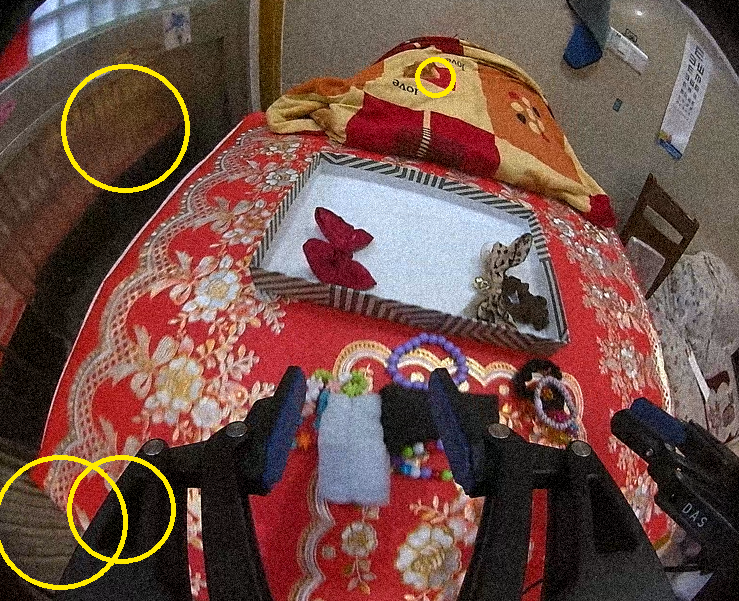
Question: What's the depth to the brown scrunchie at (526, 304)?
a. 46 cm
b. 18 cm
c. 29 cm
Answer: c. 29 cm

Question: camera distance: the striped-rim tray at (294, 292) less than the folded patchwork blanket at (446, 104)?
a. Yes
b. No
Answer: a. Yes

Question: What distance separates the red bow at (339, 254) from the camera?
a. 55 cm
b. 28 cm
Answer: b. 28 cm

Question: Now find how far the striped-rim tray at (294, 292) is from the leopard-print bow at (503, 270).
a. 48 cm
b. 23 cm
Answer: b. 23 cm

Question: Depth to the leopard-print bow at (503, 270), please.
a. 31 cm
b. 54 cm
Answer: a. 31 cm

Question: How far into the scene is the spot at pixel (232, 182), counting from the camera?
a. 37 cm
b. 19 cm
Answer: a. 37 cm

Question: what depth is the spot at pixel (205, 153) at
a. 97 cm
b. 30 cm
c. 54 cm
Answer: c. 54 cm

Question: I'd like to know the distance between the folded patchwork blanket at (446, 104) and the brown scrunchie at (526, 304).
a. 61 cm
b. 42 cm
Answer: b. 42 cm

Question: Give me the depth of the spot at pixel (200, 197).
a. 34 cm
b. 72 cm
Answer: a. 34 cm

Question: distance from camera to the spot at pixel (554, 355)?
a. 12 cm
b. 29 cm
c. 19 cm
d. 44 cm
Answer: b. 29 cm

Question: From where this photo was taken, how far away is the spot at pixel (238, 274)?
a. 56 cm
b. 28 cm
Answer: b. 28 cm

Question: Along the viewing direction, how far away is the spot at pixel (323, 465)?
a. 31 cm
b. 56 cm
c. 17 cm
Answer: c. 17 cm

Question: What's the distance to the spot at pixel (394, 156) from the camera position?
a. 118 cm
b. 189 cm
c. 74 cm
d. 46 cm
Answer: d. 46 cm

